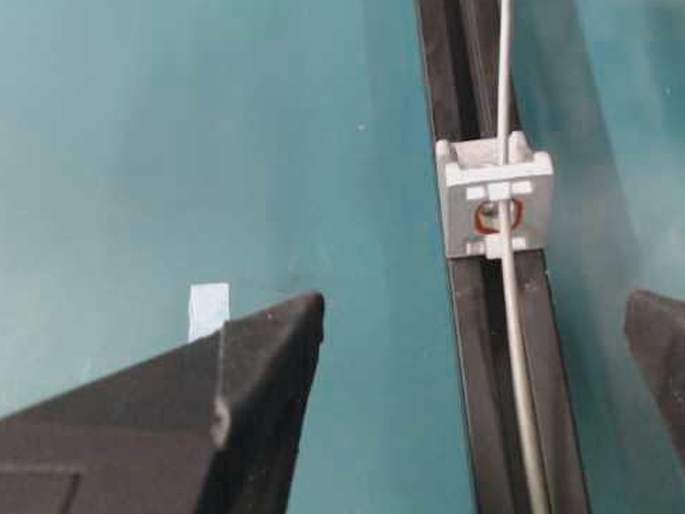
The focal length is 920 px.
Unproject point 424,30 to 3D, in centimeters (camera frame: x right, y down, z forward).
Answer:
(2.0, -5.4, 22.1)

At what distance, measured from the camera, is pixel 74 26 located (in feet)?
0.960

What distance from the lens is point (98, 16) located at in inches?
11.56

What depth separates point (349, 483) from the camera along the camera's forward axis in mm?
205

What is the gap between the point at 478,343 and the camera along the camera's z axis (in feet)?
0.581

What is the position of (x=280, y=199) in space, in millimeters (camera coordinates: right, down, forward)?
(-17, -15, 248)

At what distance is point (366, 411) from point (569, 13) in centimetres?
13.6

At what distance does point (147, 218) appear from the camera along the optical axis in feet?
0.821

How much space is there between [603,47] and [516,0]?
0.103ft

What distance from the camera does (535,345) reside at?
176mm

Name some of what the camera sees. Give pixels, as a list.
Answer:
- wire [509, 281]

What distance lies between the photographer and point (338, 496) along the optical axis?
20.3 cm

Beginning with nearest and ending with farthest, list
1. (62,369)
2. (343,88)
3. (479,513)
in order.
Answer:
(479,513)
(62,369)
(343,88)

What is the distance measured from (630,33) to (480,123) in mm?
80

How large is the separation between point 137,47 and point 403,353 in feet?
0.439

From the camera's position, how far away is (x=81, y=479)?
7.2 centimetres

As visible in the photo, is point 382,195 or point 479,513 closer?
point 479,513

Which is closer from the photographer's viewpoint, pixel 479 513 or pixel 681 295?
pixel 479 513
